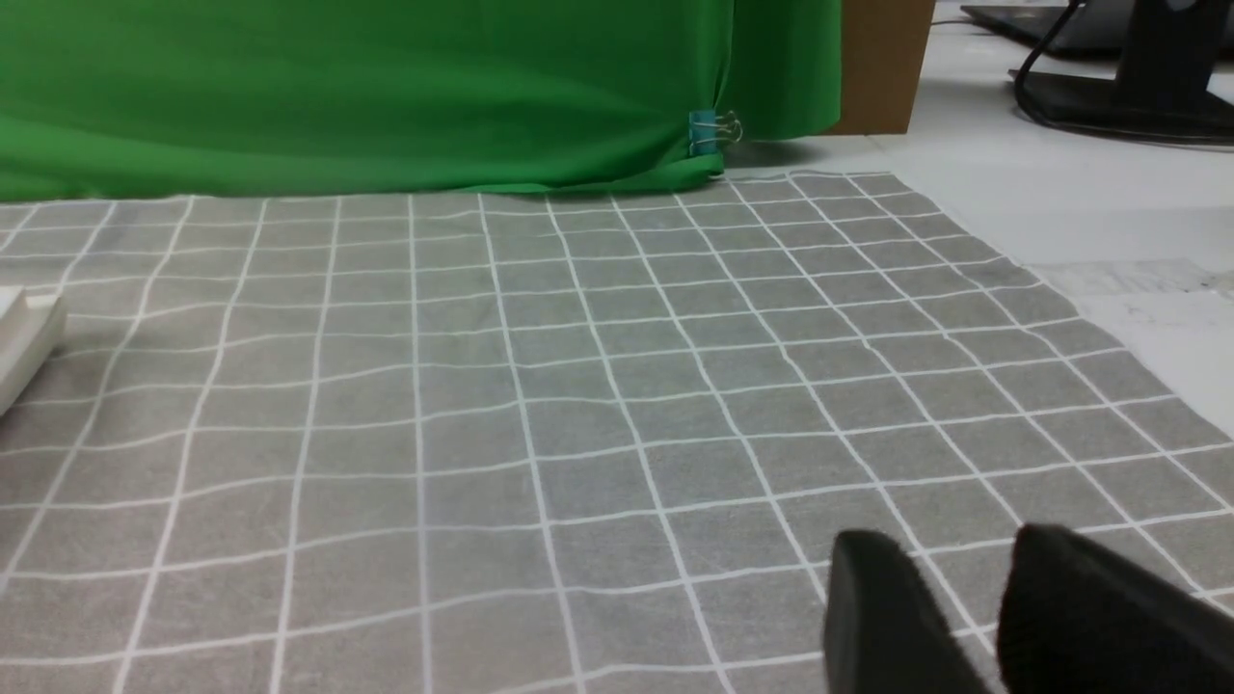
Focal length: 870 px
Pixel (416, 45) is 88mm above the work surface.
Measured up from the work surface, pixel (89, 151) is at 26mm.
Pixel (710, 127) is 34mm above the work surface.
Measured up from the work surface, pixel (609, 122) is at 37mm.
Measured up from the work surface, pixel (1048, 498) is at 0mm.
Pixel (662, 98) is 53mm above the work surface.
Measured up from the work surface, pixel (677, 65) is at 76mm.
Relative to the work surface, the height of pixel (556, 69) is 72mm.
